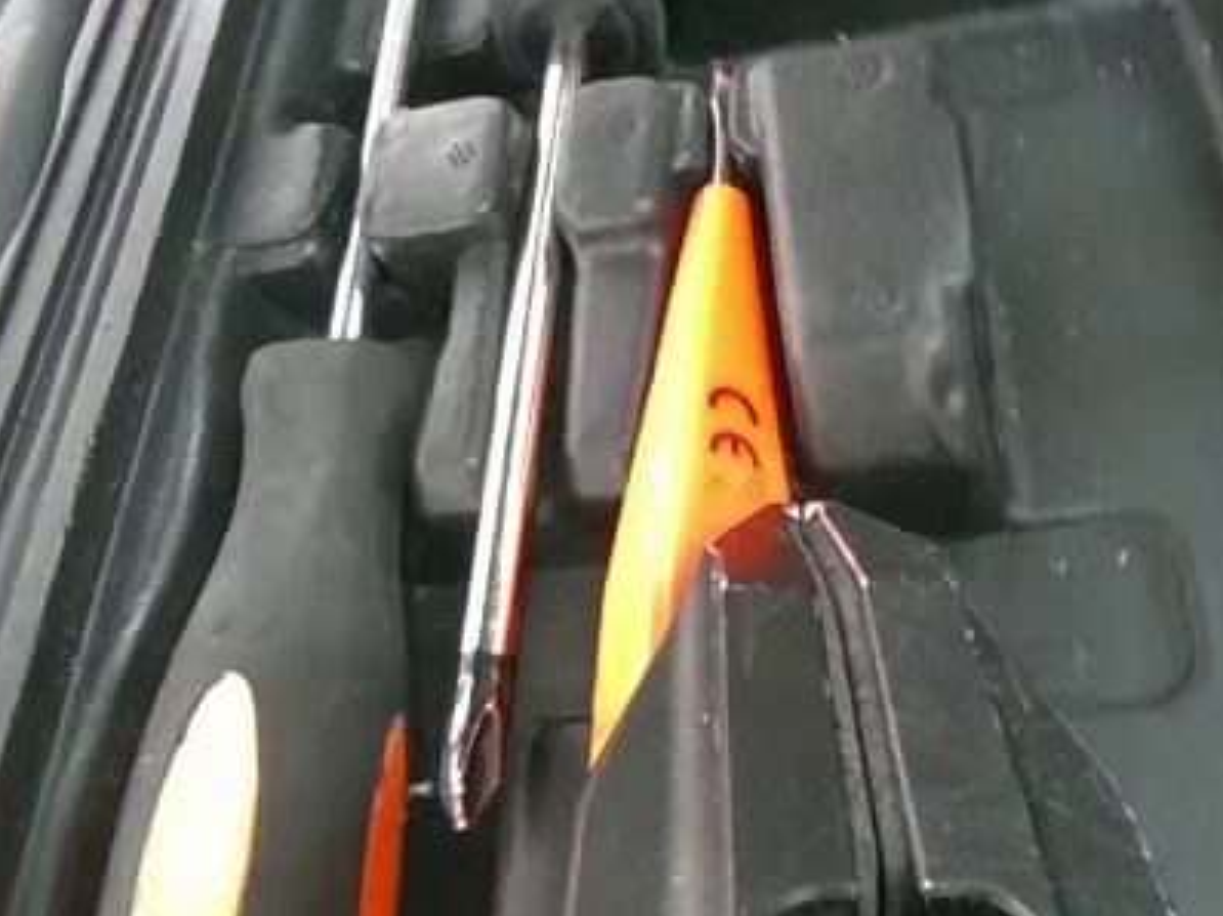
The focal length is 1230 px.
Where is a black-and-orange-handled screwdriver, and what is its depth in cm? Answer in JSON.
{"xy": [250, 896], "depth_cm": 9.9}
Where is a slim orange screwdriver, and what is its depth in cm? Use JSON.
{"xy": [708, 465], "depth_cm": 12.7}
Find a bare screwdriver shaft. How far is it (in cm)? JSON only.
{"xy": [474, 742], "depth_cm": 10.9}
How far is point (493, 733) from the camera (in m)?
0.110
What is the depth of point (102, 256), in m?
0.135
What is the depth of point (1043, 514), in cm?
11.7
